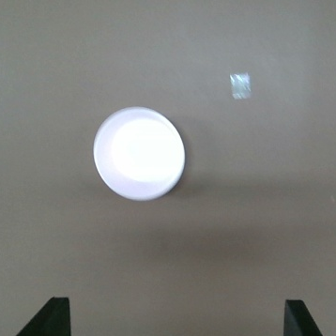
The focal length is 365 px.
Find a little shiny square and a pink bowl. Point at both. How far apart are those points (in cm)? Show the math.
Little shiny square: at (240, 85), depth ~ 50.2 cm
Pink bowl: at (140, 153), depth ~ 52.0 cm
Difference in the image plane ~ 16.9 cm
Depth difference = 52.0 - 50.2 = 1.8 cm
Distance = sqrt(difference in the image plane**2 + depth difference**2) = sqrt(16.9**2 + 1.8**2) = 17.0 cm
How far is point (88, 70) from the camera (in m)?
0.507
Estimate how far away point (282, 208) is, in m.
0.526
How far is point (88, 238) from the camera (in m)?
0.545
